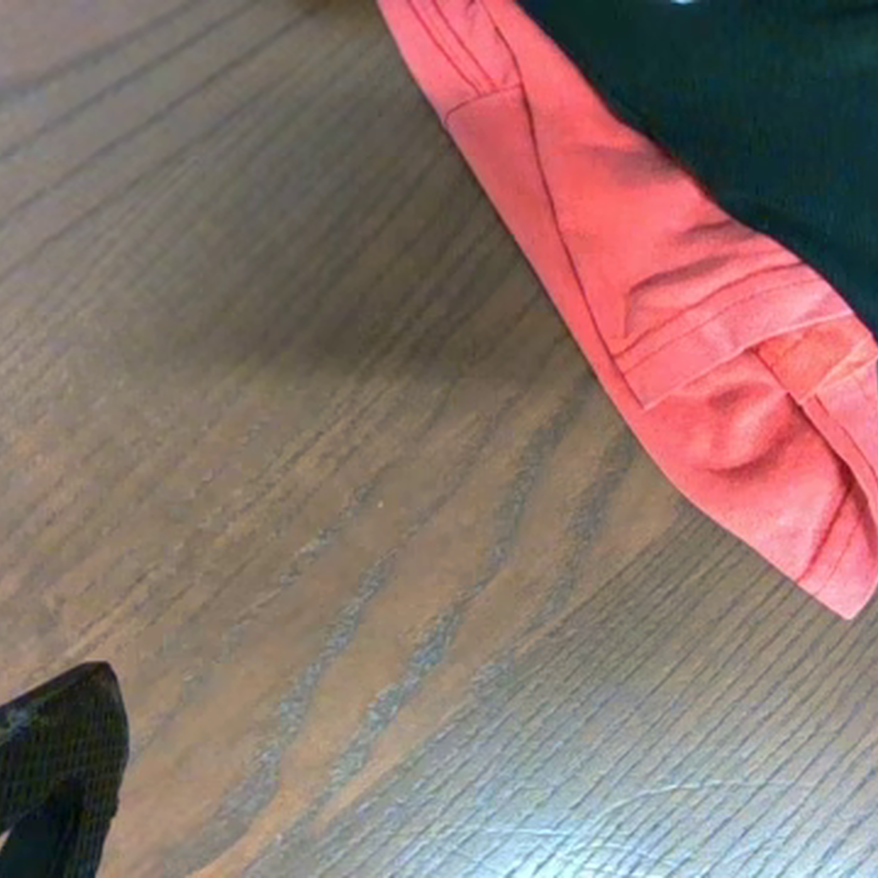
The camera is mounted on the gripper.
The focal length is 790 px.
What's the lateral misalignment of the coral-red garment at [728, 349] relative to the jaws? 58 mm to the right.
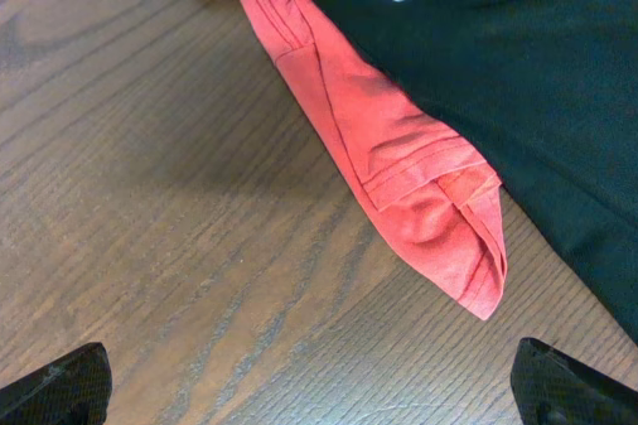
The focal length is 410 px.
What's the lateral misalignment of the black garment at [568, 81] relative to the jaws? 144 mm to the right.
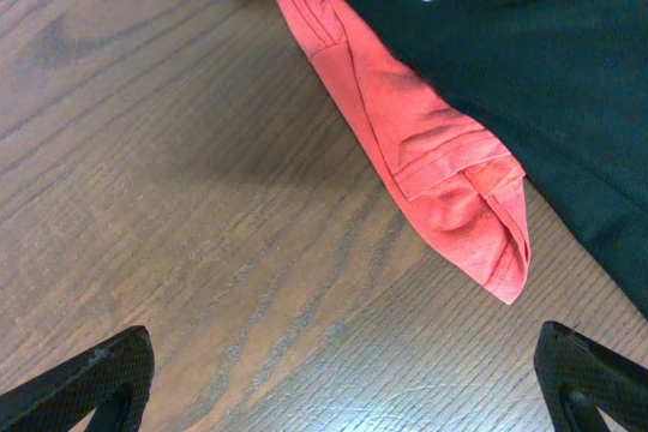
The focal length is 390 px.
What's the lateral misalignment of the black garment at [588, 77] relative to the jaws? 144 mm to the right.
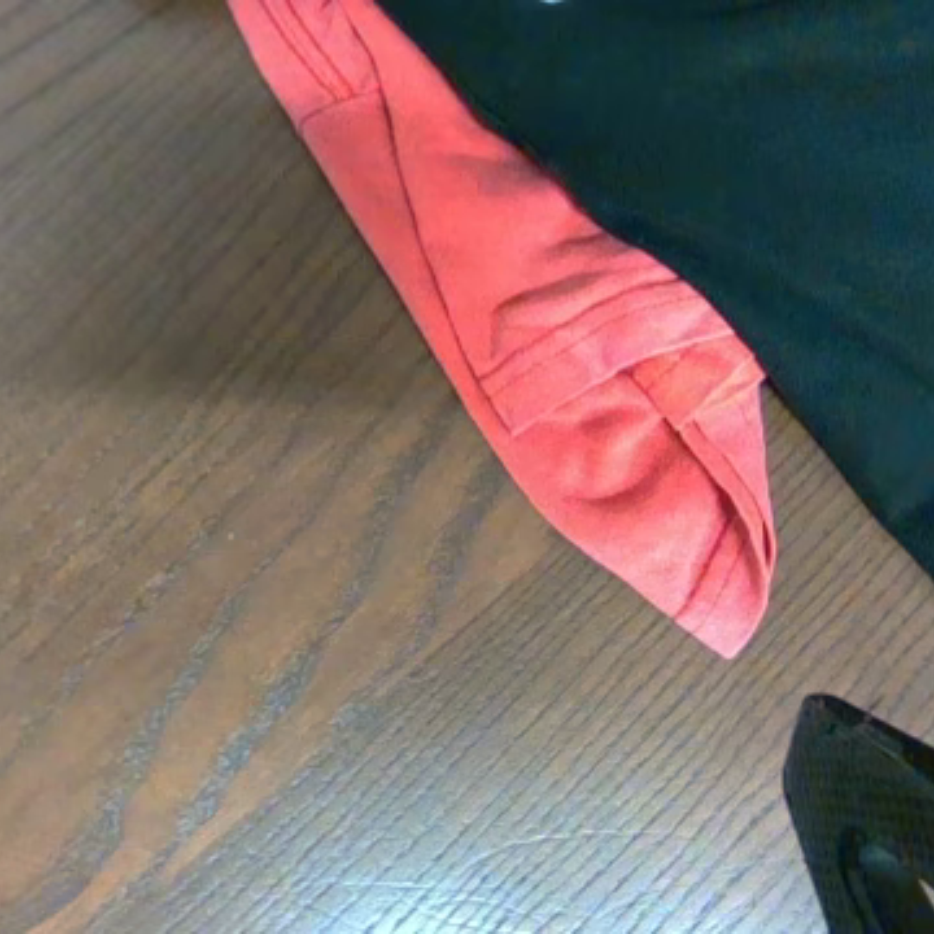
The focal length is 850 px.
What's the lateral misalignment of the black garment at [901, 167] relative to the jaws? 144 mm to the right.
